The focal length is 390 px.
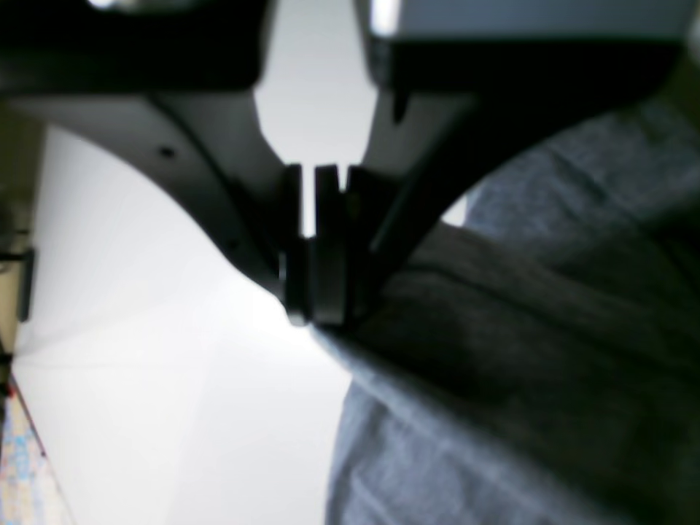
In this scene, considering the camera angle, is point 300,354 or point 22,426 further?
point 22,426

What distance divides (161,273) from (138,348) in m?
0.115

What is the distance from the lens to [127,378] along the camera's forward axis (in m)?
0.510

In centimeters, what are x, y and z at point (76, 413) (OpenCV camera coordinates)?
(-44.5, 24.7, 61.2)

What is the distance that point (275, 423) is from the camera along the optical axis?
0.351 metres

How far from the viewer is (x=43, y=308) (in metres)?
0.692

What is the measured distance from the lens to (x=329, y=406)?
31.6 centimetres

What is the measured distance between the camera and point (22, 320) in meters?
0.769

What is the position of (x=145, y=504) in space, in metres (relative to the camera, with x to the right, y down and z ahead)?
(-0.261, 0.311, 0.488)

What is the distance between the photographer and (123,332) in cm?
51.5

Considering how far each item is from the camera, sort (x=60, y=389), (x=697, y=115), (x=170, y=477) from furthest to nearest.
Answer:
(x=60, y=389) > (x=170, y=477) > (x=697, y=115)

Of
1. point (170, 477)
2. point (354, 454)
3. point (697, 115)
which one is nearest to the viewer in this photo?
point (697, 115)

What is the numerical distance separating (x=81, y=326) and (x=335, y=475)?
510 mm

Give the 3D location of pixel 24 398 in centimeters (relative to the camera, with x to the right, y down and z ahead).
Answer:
(-68.3, 28.7, 77.8)

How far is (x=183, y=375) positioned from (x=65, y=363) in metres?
0.361

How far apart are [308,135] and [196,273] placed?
0.199 m

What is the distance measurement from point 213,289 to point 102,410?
1.085 ft

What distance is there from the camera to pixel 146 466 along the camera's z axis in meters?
0.484

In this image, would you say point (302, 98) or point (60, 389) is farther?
point (60, 389)

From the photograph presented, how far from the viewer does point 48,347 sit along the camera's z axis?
0.683 metres

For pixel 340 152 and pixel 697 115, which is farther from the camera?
pixel 340 152

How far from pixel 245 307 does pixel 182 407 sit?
166 millimetres

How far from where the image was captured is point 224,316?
15.35 inches
